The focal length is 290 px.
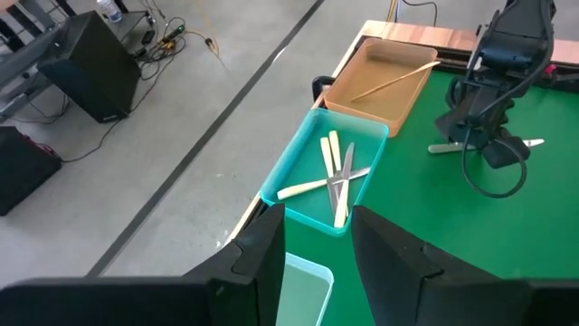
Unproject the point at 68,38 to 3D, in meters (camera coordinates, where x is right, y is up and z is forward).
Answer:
(-1.512, 0.859, 1.958)

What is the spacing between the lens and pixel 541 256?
1.566 feet

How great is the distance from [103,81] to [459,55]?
2250 millimetres

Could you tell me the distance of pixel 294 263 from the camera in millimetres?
534

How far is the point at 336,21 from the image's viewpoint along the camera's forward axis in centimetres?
239.7

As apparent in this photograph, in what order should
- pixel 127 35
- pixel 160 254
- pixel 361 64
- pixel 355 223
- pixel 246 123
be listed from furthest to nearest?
pixel 127 35, pixel 246 123, pixel 160 254, pixel 361 64, pixel 355 223

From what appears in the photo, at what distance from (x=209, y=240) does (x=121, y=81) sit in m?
1.55

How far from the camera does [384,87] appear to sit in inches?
29.49

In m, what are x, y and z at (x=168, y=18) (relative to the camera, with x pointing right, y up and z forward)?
(-1.259, 1.500, 2.966)

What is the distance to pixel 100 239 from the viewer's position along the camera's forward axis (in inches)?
67.86

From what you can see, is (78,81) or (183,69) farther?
(183,69)

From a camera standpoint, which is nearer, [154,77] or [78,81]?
[78,81]

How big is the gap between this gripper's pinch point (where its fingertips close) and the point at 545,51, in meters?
0.45

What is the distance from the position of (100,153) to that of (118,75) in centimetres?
62.4

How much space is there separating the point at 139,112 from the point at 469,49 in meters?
2.25

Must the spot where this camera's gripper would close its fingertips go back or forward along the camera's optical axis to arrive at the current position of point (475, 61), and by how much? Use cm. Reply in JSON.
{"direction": "forward", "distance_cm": 32.0}

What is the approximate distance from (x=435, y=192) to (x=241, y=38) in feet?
7.89

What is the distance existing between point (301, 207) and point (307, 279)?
0.473ft

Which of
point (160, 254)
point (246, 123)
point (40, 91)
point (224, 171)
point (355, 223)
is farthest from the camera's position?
point (40, 91)

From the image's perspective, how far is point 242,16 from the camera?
107.89 inches

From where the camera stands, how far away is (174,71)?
2480 millimetres

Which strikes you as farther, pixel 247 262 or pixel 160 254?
pixel 160 254

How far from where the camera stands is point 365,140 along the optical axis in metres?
0.67

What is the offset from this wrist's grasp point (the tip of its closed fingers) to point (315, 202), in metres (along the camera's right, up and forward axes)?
(0.039, -0.058, 0.507)

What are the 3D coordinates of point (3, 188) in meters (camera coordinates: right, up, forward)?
(-1.894, -0.151, 1.903)

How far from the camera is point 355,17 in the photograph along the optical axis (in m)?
2.38

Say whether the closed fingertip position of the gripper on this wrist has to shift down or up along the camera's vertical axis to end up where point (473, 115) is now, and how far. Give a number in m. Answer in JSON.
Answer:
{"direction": "up", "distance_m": 0.093}
